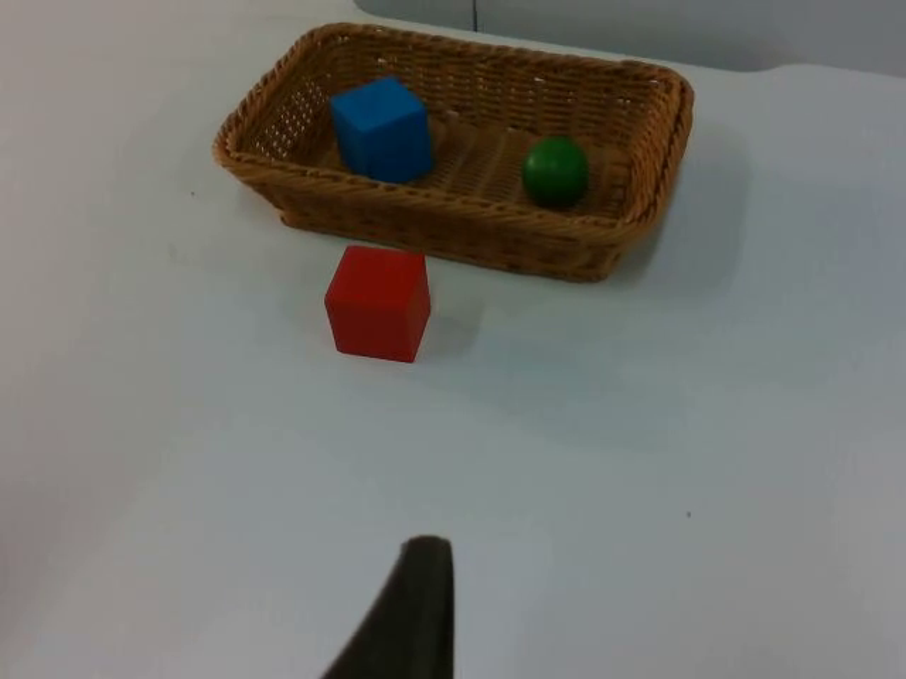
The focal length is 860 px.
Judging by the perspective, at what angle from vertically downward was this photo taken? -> 42 degrees
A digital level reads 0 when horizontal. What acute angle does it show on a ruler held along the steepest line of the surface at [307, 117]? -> 68 degrees
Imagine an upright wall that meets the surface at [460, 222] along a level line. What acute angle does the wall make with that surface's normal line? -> 64 degrees
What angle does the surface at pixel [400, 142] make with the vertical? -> 2 degrees
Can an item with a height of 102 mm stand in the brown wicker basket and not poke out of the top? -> no
